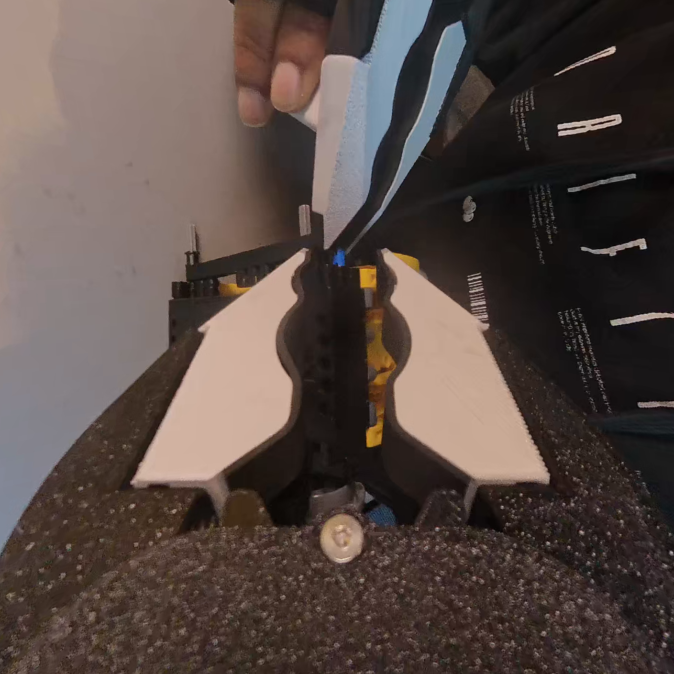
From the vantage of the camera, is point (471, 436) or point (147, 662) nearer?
point (147, 662)

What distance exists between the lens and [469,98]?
0.35m

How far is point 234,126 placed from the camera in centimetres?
21.8

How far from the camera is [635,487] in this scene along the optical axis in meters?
0.06

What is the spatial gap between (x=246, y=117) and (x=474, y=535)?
15.0cm

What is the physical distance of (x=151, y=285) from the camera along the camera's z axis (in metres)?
0.20

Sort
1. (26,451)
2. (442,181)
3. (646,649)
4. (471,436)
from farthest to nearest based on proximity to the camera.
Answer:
(442,181) → (26,451) → (471,436) → (646,649)

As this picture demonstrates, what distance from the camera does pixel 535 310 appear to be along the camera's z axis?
0.24 metres

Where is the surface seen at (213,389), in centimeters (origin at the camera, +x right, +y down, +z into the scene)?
(-2.5, 1.0, 8.2)

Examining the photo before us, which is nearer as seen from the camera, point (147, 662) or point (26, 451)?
point (147, 662)

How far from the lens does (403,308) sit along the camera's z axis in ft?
0.34

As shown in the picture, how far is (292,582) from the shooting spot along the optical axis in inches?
2.05

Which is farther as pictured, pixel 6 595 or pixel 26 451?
pixel 26 451

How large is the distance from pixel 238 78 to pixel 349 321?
99 millimetres

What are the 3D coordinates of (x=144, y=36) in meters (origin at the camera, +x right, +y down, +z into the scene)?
(-0.094, -0.149, 0.177)

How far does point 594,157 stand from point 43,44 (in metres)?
0.30

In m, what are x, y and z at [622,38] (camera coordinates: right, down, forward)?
(0.211, -0.221, 0.251)

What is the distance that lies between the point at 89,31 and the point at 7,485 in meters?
0.20

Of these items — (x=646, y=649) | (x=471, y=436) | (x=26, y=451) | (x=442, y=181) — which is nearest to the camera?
(x=646, y=649)

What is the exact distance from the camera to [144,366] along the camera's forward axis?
0.672 ft

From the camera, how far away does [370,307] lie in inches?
6.39

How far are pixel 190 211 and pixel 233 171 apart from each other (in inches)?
1.51

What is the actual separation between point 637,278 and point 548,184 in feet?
0.28
